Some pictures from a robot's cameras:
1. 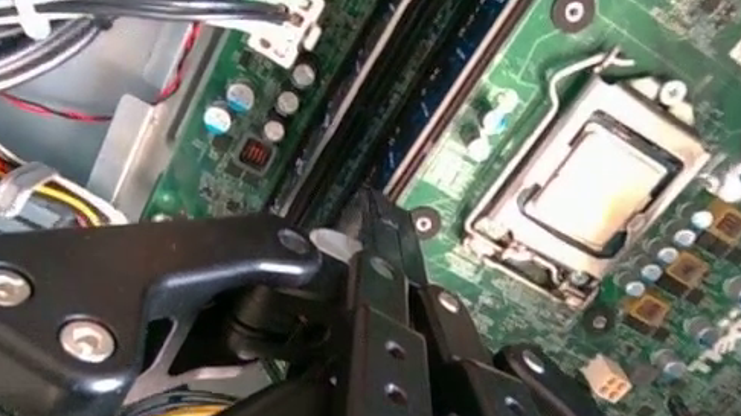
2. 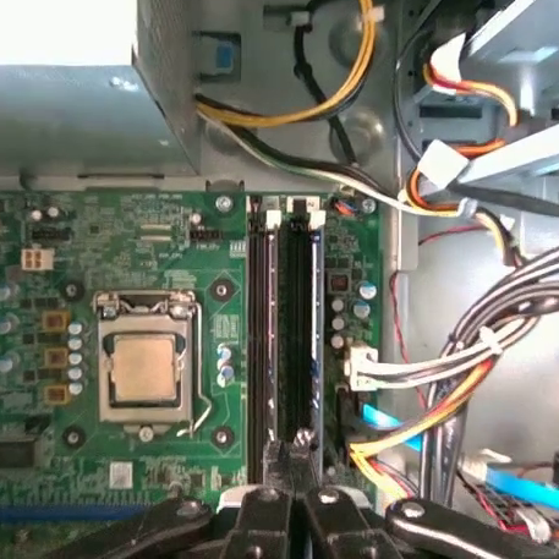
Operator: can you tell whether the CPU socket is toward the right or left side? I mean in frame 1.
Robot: right
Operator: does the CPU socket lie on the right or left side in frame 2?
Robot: left
